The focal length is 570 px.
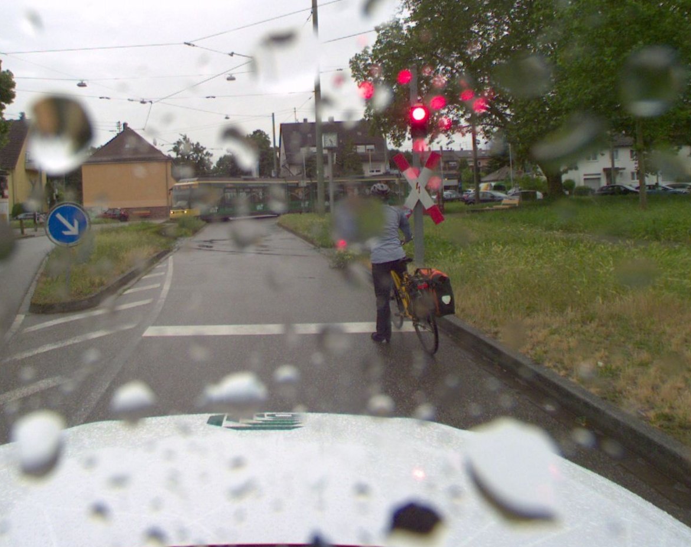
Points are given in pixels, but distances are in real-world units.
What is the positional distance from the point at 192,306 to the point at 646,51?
18317 mm

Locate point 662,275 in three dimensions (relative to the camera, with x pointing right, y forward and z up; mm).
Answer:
(3566, 7490, 51)

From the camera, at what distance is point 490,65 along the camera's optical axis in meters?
31.6

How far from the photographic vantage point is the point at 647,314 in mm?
6628

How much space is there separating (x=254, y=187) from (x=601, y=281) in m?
40.0

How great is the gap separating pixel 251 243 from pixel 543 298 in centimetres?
1333

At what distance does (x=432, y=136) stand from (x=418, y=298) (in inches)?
1352

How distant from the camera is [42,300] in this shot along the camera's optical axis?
806cm

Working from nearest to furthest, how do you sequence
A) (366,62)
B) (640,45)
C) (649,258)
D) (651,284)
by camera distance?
1. (651,284)
2. (649,258)
3. (366,62)
4. (640,45)

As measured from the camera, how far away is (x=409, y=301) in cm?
595

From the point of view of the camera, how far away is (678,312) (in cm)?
679

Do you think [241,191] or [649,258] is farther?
[241,191]

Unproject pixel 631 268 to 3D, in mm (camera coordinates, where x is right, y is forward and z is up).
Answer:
(3657, 8465, 143)

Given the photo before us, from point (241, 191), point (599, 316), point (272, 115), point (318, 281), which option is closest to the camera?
point (599, 316)

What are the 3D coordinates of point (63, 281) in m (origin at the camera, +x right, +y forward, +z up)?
(-5.05, 9.57, -0.15)

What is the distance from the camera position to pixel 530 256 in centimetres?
879

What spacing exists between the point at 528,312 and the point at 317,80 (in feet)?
68.8

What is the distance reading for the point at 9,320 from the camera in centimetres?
776

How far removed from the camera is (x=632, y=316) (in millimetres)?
6592

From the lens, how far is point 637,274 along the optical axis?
7.82m

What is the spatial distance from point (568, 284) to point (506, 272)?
79cm

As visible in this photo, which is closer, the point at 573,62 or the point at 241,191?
the point at 573,62

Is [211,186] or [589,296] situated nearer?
[589,296]
